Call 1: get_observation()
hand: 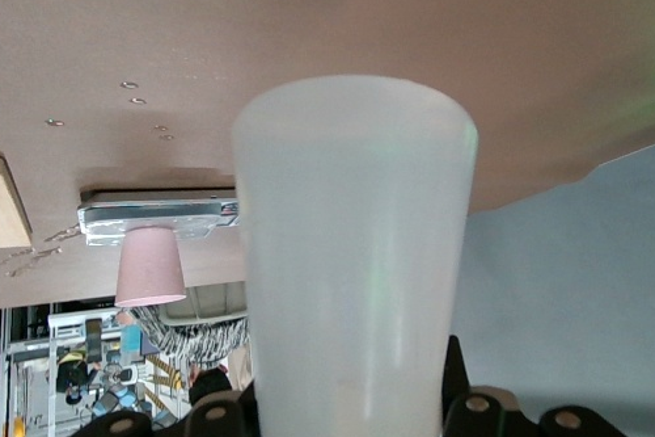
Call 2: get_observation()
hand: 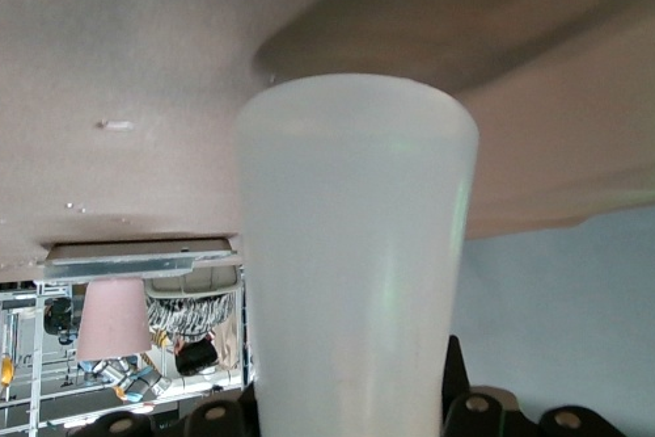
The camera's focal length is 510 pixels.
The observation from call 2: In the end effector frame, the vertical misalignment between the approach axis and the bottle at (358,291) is 1.6 inches up.
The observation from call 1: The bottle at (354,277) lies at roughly 4.2 inches from the camera.
